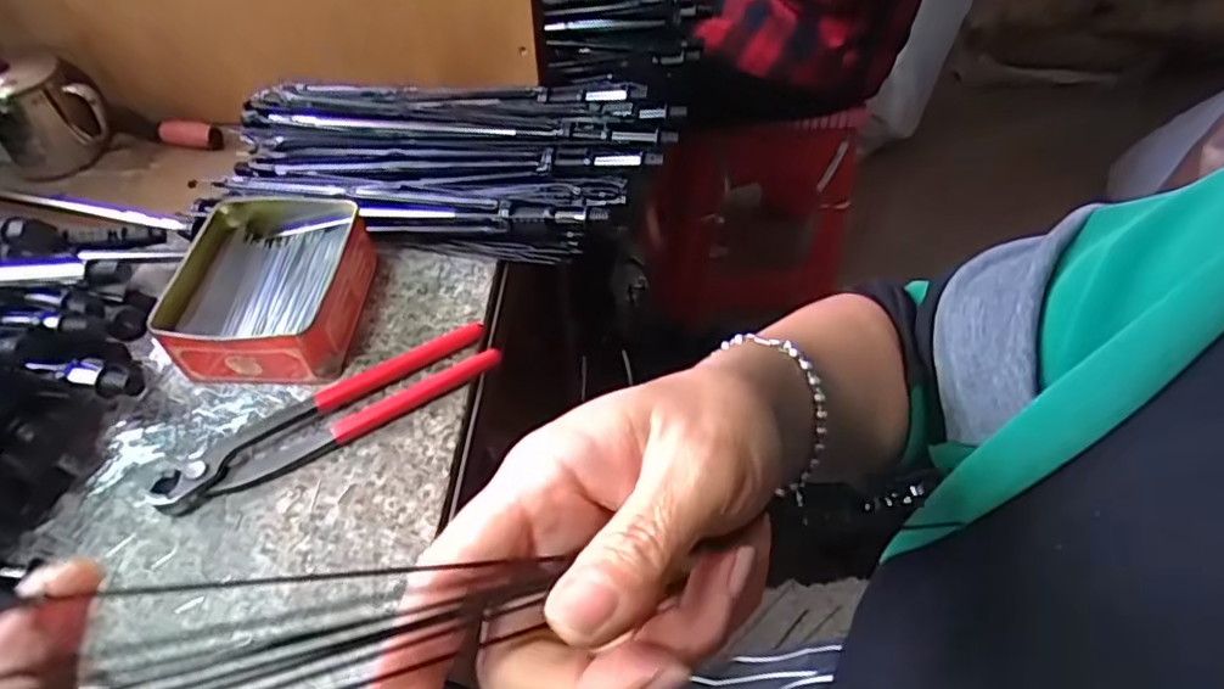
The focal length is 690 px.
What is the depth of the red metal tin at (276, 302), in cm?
43.9
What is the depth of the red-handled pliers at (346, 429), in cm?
39.9
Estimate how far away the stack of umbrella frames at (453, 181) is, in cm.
51.6
